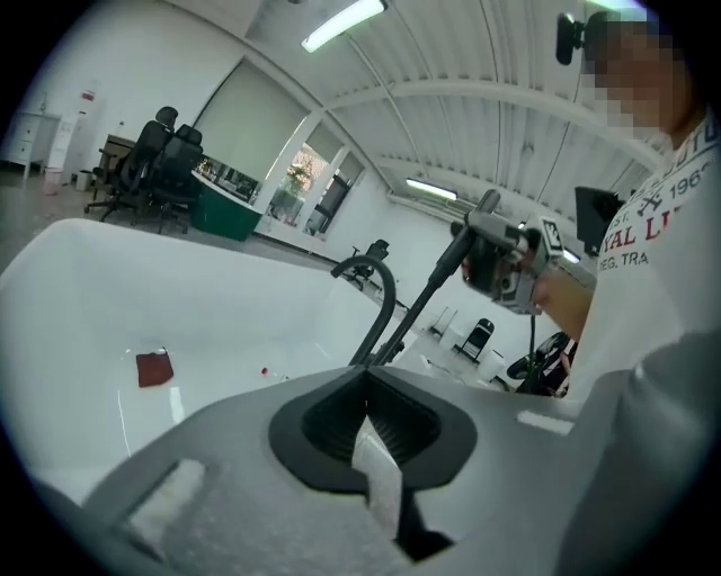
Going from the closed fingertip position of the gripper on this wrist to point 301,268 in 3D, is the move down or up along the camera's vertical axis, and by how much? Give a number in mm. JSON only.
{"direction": "up", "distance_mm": 152}

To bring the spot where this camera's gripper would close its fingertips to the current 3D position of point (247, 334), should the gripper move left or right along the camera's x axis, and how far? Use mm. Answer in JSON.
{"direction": "left", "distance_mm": 616}

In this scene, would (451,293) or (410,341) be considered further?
(451,293)

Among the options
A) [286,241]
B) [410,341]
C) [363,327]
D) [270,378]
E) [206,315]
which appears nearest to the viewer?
[206,315]

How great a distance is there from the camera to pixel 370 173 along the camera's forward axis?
3840mm

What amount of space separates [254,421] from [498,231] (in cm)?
32.5

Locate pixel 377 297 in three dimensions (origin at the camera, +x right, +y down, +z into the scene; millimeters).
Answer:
(380, 311, 3919)

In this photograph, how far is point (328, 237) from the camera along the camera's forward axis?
13.478 feet

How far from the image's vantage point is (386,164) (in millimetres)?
3268

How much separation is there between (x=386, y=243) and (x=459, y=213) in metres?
1.812

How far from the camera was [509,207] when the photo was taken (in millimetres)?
2295

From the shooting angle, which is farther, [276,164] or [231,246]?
[276,164]

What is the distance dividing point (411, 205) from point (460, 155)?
2.135 meters

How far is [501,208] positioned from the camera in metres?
2.488

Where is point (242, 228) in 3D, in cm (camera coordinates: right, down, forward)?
(-176.7, -82.6, 215.1)

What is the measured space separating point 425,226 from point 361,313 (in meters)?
3.889

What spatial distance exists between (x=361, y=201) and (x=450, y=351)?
13.449 feet

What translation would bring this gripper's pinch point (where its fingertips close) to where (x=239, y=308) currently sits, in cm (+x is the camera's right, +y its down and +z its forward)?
(-60.9, 6.8, 61.3)

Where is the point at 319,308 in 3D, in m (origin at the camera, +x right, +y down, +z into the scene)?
(-0.301, 0.175, 1.178)

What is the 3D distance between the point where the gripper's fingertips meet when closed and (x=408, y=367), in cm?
195.0

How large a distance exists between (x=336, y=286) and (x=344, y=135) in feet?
11.585

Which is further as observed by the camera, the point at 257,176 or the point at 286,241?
the point at 286,241

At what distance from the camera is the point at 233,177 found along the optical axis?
87.77 inches

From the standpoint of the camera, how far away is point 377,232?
15.989 feet

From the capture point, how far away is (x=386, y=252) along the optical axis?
343.7 cm

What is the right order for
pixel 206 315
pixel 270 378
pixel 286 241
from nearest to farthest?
pixel 206 315 < pixel 270 378 < pixel 286 241

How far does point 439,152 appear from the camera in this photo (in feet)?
7.385
